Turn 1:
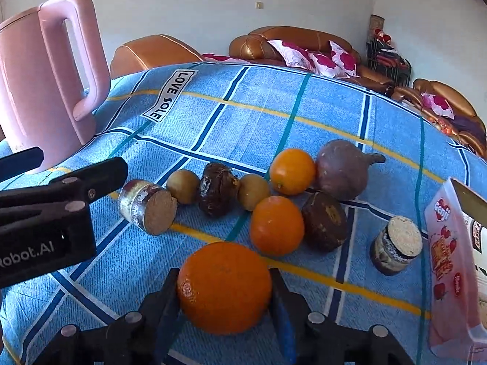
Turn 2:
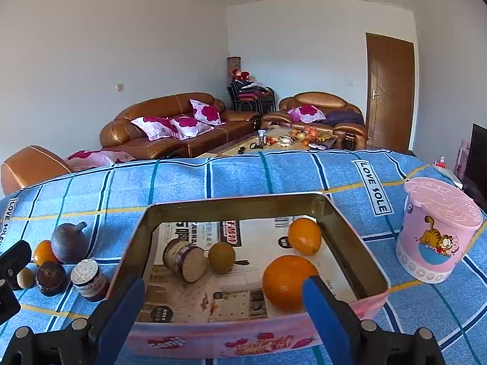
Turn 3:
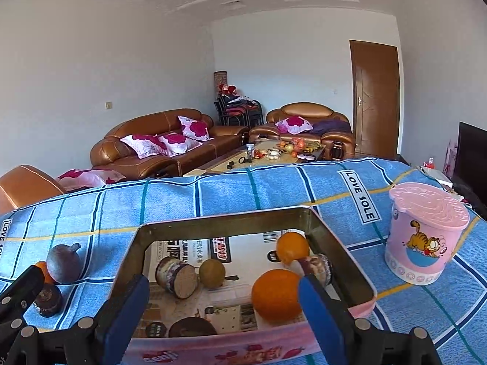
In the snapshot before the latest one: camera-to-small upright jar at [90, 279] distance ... 17.4 cm
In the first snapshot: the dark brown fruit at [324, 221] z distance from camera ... 12.9 cm
